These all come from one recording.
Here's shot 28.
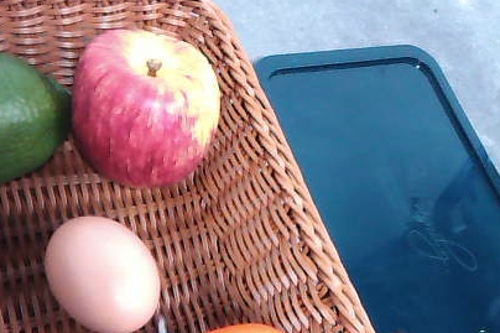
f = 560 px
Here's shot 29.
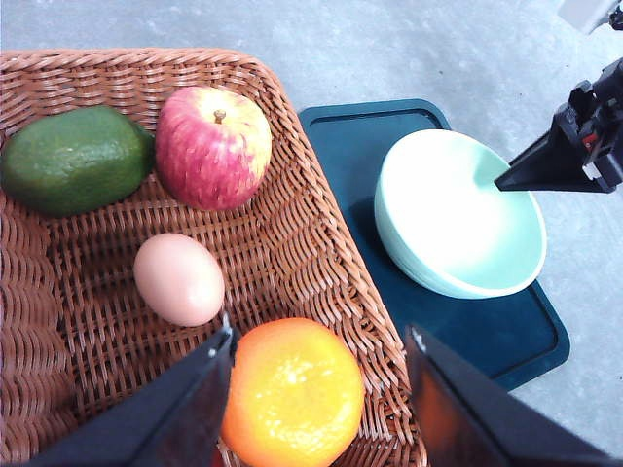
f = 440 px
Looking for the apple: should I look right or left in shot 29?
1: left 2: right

1: left

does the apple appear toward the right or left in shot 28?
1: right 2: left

2: left

